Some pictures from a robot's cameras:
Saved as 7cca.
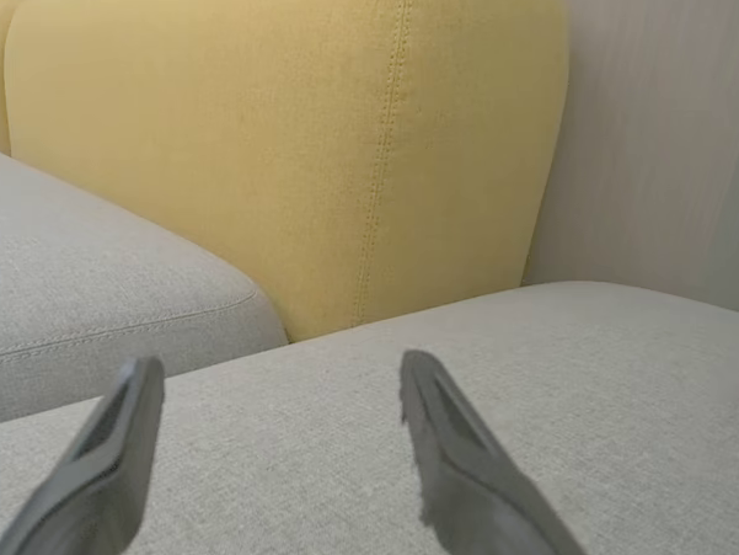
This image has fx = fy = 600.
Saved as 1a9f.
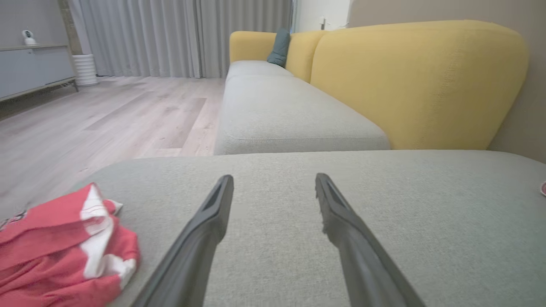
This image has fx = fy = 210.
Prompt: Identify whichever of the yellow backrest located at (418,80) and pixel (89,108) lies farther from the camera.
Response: pixel (89,108)

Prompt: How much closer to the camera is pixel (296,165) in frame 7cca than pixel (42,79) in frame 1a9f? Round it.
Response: 1.23 m

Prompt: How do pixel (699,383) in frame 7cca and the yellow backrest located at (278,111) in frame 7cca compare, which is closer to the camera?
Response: pixel (699,383) in frame 7cca

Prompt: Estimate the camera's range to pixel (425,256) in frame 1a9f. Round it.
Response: ~0.22 m

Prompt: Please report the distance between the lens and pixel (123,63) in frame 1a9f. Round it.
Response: ~3.20 m

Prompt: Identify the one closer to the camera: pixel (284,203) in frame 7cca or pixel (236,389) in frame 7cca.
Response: pixel (236,389) in frame 7cca

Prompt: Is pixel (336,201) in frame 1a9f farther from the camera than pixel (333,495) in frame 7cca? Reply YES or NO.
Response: NO

